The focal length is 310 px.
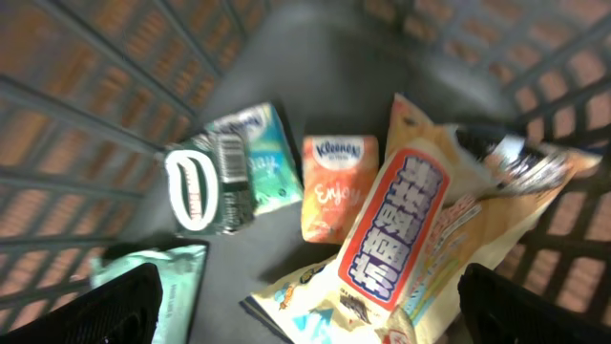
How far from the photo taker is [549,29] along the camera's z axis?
0.183 m

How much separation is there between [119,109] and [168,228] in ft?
0.336

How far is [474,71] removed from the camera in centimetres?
23.9

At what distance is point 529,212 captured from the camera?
187mm

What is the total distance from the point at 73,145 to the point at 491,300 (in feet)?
0.610

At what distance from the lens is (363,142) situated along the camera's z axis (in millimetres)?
208

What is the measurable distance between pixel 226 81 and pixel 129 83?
88mm

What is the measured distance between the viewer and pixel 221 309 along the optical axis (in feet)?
0.747

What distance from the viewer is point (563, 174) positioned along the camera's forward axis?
17.6 centimetres

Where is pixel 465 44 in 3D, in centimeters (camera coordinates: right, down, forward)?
(11.5, -9.3, 22.4)

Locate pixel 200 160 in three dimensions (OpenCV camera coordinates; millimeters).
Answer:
(-66, -8, 193)

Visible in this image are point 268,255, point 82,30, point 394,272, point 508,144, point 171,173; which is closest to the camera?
point 82,30

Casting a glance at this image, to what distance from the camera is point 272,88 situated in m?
0.250

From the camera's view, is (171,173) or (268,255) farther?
(268,255)

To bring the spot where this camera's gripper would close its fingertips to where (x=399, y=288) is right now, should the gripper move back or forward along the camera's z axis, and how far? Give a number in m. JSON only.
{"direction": "forward", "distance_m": 0.066}

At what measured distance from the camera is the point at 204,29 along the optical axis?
0.194 metres

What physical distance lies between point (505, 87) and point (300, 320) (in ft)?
0.723

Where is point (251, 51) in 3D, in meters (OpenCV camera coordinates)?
(-0.045, -0.098, 0.250)

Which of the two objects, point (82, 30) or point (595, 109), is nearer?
point (82, 30)

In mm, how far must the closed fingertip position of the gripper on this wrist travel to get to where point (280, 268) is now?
142

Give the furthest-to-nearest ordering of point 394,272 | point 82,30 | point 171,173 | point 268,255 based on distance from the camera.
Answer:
1. point 268,255
2. point 171,173
3. point 394,272
4. point 82,30

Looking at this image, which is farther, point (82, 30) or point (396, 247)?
point (396, 247)

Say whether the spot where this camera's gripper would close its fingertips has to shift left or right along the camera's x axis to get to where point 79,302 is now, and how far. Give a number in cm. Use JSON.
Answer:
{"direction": "left", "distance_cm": 5.1}

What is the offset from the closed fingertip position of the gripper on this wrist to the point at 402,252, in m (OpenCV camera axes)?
(0.052, 0.009, 0.070)

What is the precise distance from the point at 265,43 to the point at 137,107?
121 millimetres

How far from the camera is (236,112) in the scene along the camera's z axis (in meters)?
0.244

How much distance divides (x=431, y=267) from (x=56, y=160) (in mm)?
213
